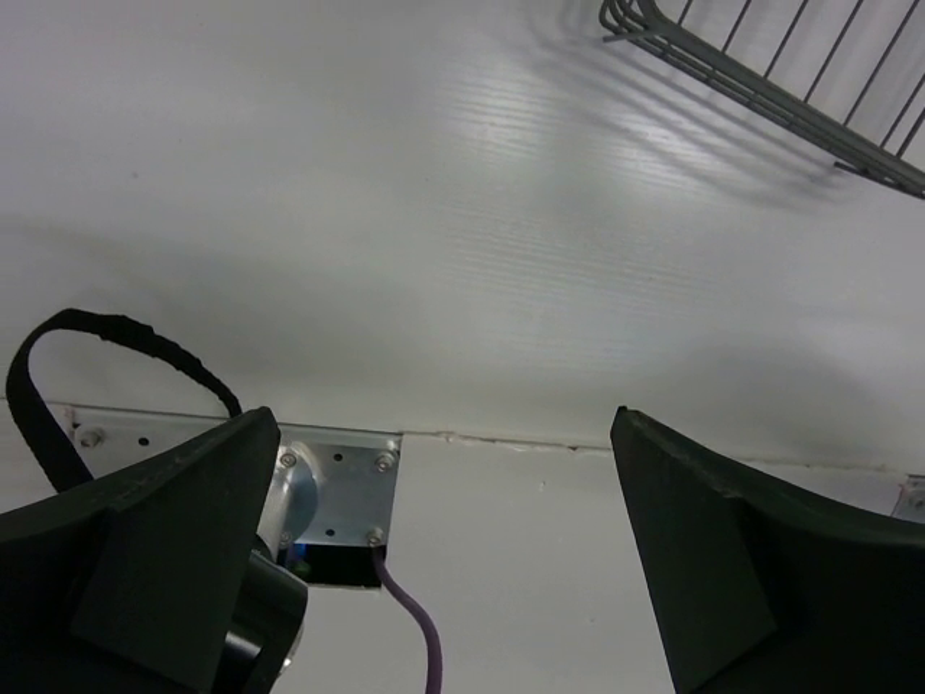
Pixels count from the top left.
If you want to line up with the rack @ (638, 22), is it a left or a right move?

Relative to the gripper, the rack @ (638, 22) is on the right.

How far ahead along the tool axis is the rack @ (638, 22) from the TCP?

The approach-axis offset between the TCP and the rack @ (638, 22) is 25.8 centimeters.

